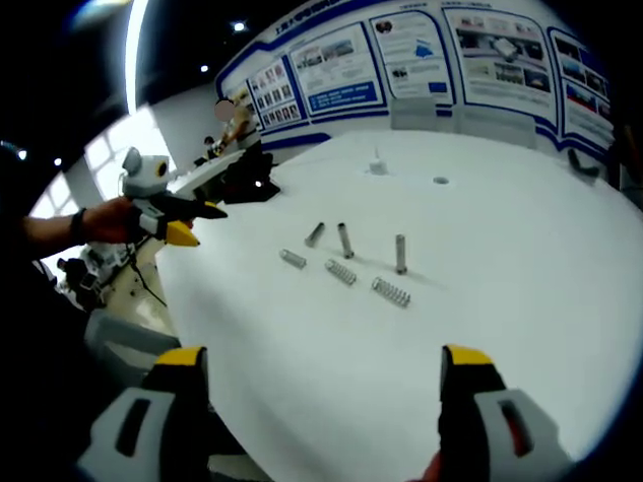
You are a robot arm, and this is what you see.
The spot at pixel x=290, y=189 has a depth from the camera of 617mm.
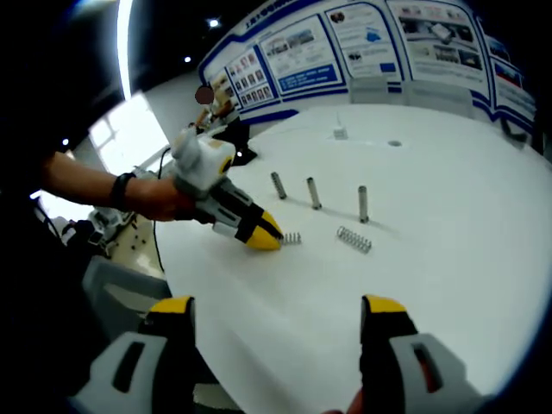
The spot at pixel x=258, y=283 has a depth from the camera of 232mm.
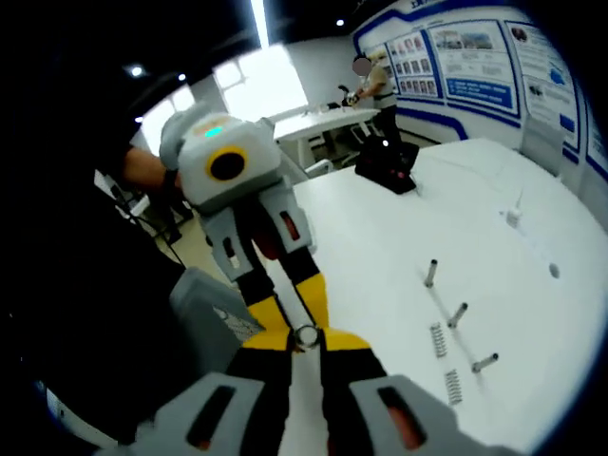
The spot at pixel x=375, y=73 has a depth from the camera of 1665mm.
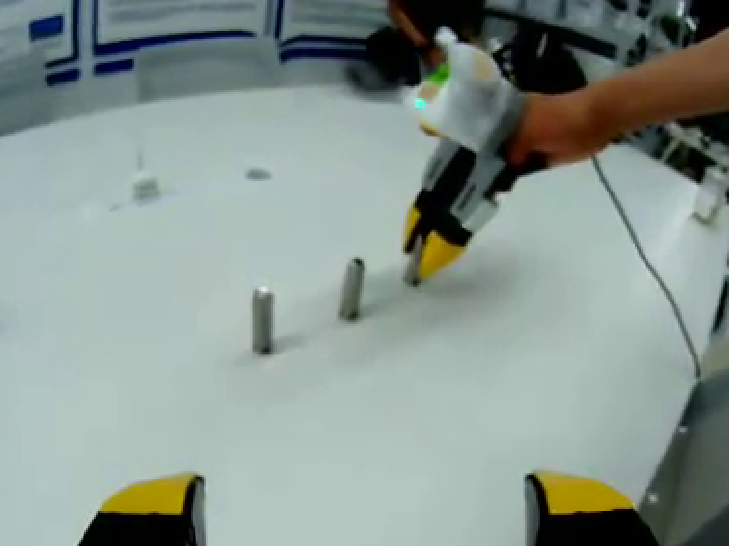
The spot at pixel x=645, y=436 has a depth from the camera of 282mm.
